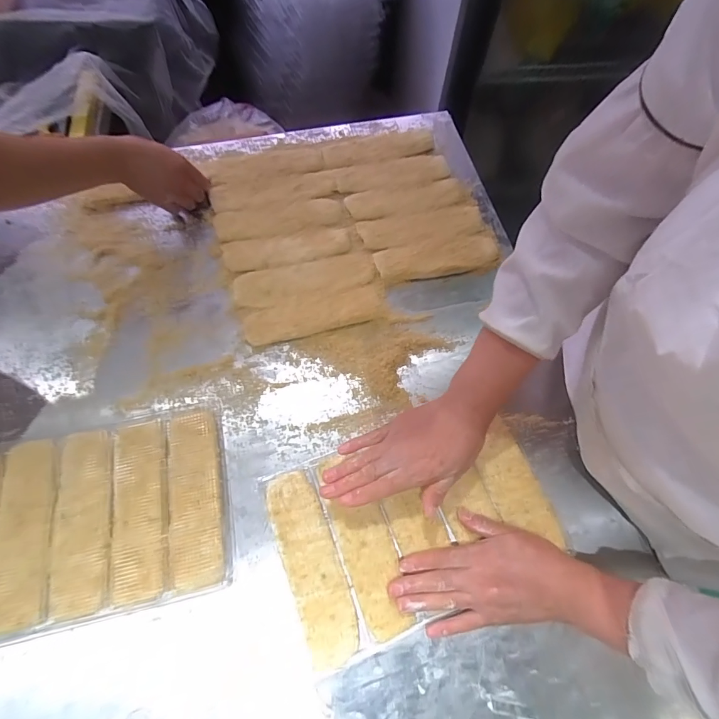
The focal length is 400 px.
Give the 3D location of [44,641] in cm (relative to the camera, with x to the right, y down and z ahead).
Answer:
(-31.1, 27.9, 39.2)

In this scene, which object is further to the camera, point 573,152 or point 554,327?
point 554,327

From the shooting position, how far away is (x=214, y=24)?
0.908 metres

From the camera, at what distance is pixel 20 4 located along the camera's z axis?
0.733 meters

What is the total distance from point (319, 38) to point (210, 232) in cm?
60.4

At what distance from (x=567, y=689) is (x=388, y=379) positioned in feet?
1.206

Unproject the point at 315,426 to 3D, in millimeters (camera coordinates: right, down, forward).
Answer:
(-55, 83, 492)

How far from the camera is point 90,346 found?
20.79 inches

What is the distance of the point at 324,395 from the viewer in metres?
0.506

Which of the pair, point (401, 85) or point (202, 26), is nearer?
point (202, 26)

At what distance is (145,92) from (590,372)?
3.341 feet

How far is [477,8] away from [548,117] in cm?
48.8

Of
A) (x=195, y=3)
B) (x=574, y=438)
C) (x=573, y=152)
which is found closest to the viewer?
(x=573, y=152)

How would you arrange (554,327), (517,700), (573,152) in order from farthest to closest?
(517,700), (554,327), (573,152)

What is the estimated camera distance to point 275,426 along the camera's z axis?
491mm

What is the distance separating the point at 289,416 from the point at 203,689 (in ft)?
0.918

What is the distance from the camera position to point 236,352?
531mm

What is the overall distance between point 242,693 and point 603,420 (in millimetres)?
432

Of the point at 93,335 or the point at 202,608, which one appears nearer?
the point at 202,608

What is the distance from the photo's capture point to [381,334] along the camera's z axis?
0.544 metres

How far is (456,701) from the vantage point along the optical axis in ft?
1.280

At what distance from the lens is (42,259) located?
579 mm

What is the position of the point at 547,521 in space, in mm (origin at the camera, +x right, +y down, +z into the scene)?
(211, 181, 445)
